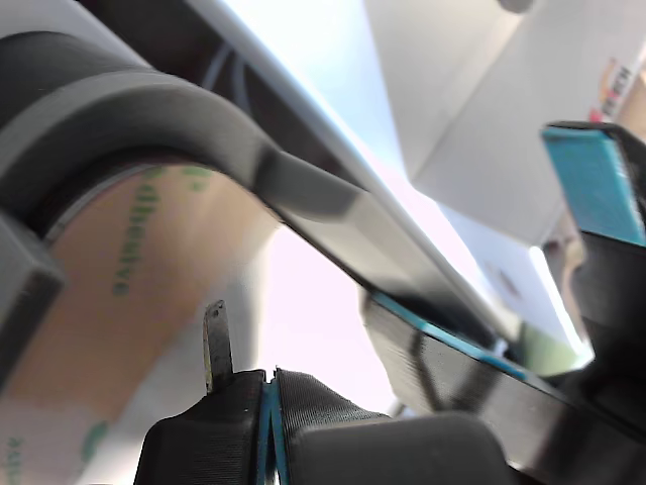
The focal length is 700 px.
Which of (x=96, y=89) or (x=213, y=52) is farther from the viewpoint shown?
(x=213, y=52)

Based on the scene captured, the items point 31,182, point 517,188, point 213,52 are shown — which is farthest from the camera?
point 517,188

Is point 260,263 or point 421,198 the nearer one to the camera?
point 260,263

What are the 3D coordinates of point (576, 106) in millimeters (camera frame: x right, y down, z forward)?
(116, -73, 307)

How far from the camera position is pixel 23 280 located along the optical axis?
0.072 meters

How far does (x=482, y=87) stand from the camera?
1.098ft

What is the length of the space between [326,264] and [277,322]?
0.015 metres

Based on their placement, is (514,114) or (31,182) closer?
(31,182)

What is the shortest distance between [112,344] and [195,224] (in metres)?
0.023

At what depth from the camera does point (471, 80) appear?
13.02 inches

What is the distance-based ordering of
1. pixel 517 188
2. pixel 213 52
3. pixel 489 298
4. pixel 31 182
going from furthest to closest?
pixel 489 298, pixel 517 188, pixel 213 52, pixel 31 182

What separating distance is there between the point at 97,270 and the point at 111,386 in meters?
0.023

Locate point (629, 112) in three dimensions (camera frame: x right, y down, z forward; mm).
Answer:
(144, -71, 303)

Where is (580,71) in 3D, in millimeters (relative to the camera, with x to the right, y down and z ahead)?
(122, -93, 313)

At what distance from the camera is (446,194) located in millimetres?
322

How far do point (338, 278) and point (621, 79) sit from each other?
231 millimetres

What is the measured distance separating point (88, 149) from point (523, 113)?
0.866ft

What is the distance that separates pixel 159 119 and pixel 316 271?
48 mm

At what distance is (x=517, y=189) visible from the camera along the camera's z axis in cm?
30.6

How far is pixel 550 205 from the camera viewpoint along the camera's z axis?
29.7 centimetres

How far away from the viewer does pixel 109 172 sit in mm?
94

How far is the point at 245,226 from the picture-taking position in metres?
0.116

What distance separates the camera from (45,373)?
96 mm
